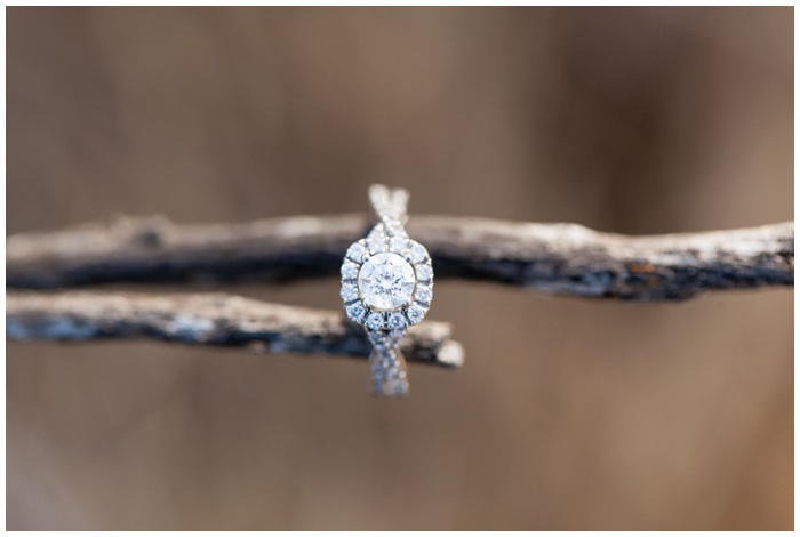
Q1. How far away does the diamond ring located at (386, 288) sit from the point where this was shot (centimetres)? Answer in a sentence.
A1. From the lens, the diamond ring located at (386, 288) is about 8.2 centimetres away.

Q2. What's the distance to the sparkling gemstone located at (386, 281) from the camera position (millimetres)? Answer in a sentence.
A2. The z-distance from the camera to the sparkling gemstone located at (386, 281) is 82 millimetres.

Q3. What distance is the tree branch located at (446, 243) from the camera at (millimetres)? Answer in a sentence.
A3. The tree branch located at (446, 243) sits 93 millimetres from the camera.

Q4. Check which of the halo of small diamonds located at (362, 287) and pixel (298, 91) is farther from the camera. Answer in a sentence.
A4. Of the halo of small diamonds located at (362, 287) and pixel (298, 91), the more remote from the camera is pixel (298, 91).

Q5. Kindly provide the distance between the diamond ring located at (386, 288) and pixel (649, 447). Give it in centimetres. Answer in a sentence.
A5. The straight-line distance between the diamond ring located at (386, 288) and pixel (649, 447) is 7.1 centimetres.

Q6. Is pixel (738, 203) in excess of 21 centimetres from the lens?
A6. nope

